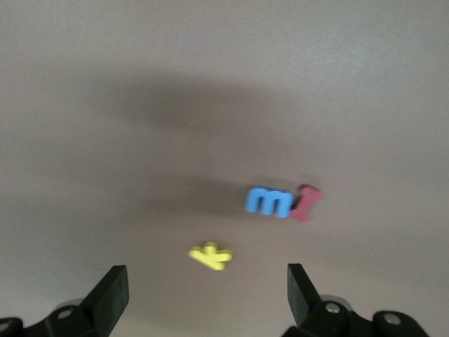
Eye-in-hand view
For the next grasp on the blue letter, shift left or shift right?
Right
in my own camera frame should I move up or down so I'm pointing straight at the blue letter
Up
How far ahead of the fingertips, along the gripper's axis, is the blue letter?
68mm
